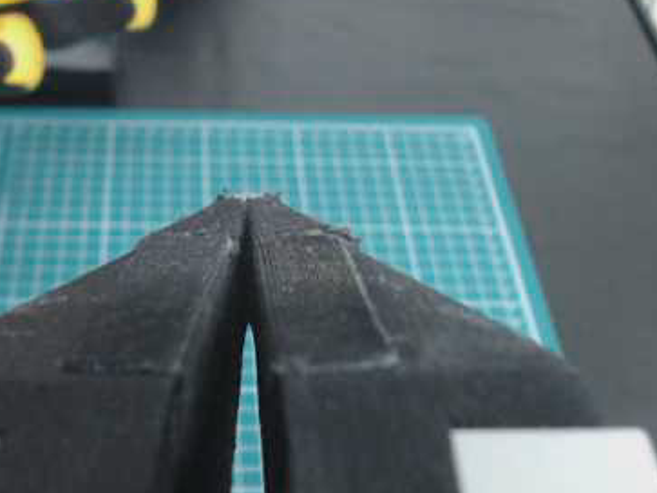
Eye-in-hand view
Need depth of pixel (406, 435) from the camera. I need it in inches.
The distance between the lens and pixel (406, 435) is 2.9 inches.

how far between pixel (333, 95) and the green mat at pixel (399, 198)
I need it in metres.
The estimated distance from the green mat at pixel (399, 198) to pixel (333, 95) is 0.084 metres.

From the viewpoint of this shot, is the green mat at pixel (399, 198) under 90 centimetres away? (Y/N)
Y

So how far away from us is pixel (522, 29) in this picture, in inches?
Seen from the camera, pixel (522, 29) lies at a depth of 27.0 inches.

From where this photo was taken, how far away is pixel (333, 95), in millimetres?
The range from the camera to pixel (333, 95) is 622 millimetres.

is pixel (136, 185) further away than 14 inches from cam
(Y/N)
Y

